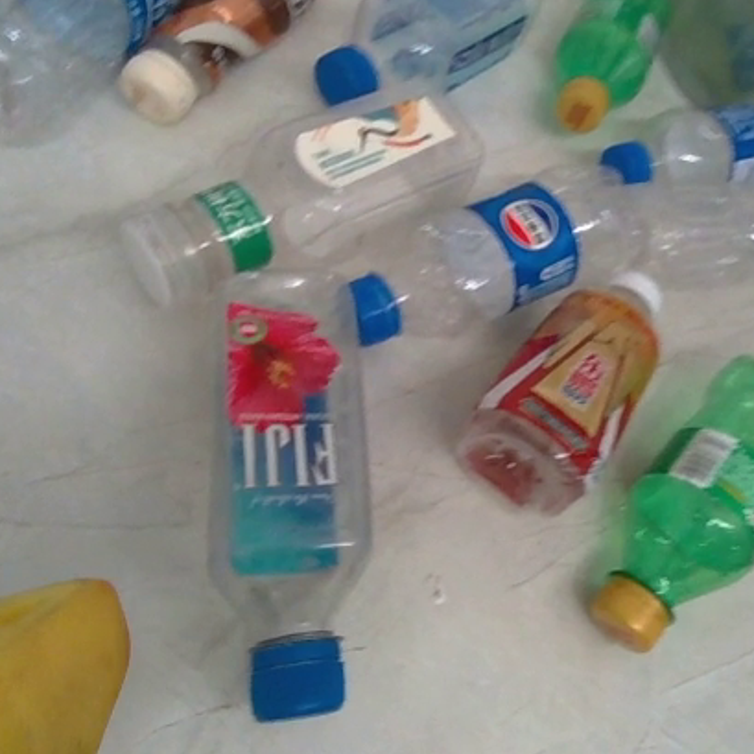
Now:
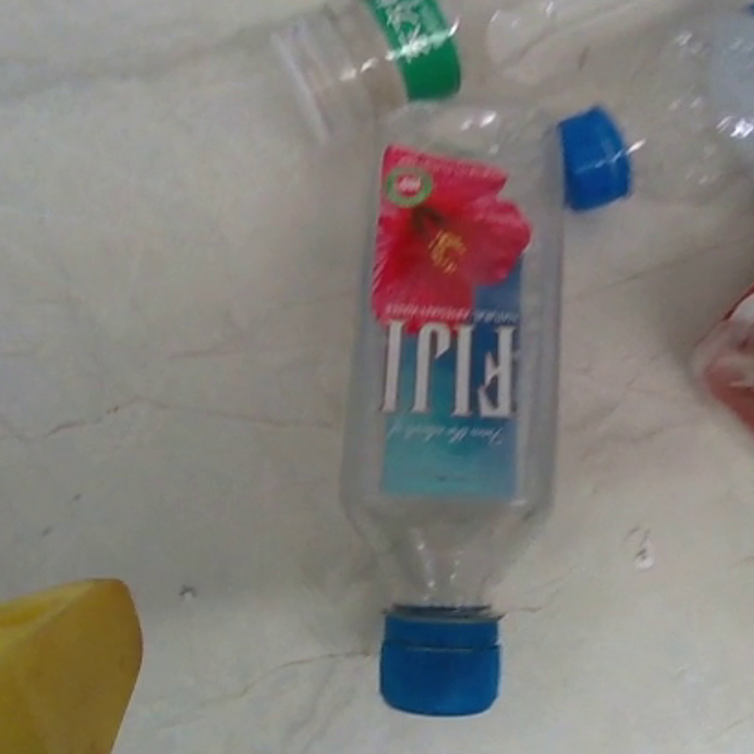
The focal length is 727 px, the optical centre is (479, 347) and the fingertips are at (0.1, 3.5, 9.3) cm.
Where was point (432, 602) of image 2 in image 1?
[288, 633]
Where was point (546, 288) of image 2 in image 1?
[352, 397]
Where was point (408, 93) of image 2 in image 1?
[235, 265]
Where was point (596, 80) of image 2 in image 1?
[368, 254]
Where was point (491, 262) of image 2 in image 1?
[313, 379]
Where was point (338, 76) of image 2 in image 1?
[181, 253]
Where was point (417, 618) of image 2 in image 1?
[279, 645]
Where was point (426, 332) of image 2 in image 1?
[271, 431]
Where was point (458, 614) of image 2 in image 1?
[310, 636]
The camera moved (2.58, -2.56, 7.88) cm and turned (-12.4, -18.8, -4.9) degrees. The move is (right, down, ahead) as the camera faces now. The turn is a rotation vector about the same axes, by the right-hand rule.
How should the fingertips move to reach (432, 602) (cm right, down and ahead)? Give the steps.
Same point in image 1: (288, 633)
Lens distortion: small
With the camera's turn undone = (288, 633) rotated by (12.4, 18.8, 4.9) degrees = (520, 450)
Shift in y = 450 − 602 = -152 px
Pixels from centre = 450 − 347 = 103 px
Depth = (focal length × move down − pixels from centre × move ahead) ÷ shift = (727 × (-2.56) − 103 × 7.88) ÷ (-152) = (-1861.12 − 811.64) ÷ (-152) = -2672.76 ÷ (-152) = 17.6 cm
Right of the camera = (x − centre x) × depth ÷ focal length = (432 − 479) × 17.6 ÷ 727 = -1.1 cm
Down from the camera = (y − centre y) × depth ÷ focal length = (602 − 347) × 17.6 ÷ 727 = 6.2 cm
Offset = (right, down, depth) − fingertips = (-1.1, 6.2, 17.6) − (0.1, 3.5, 9.3) = (-1.2, 2.7, 8.3) cm
Between the fingers? no
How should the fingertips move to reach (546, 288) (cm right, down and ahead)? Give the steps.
Same point in image 1: (352, 397)
Lens distortion: small
With the camera's turn undone = (352, 397) rotated by (12.4, 18.8, 4.9) degrees = (596, 237)
Shift in y = 237 − 288 = -51 px
Pixels from centre = 237 − 347 = -110 px
Depth = (focal length × move down − pixels from centre × move ahead) ÷ shift = (727 × (-2.56) − (-110) × 7.88) ÷ (-51) = (-1861.12 − (-866.8)) ÷ (-51) = -994.32 ÷ (-51) = 19.5 cm
Right of the camera = (x − centre x) × depth ÷ focal length = (546 − 479) × 19.5 ÷ 727 = 1.8 cm
Down from the camera = (y − centre y) × depth ÷ focal length = (288 − 347) × 19.5 ÷ 727 = -1.6 cm
Offset = (right, down, depth) − fingertips = (1.8, -1.6, 19.5) − (0.1, 3.5, 9.3) = (1.7, -5.1, 10.2) cm
Between the fingers? no
